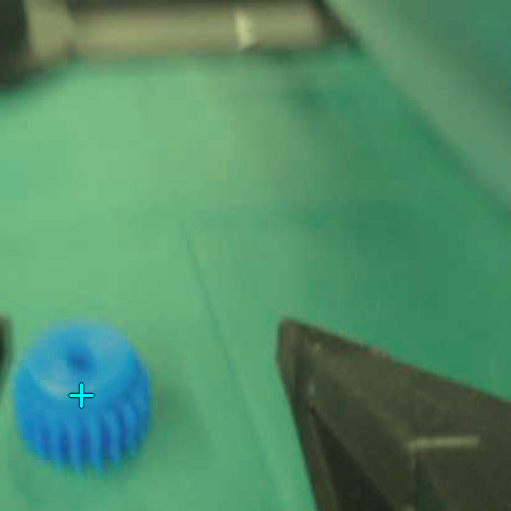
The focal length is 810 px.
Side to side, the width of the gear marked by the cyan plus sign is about 2.6 in.
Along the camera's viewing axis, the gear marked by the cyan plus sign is 14.1 in out.
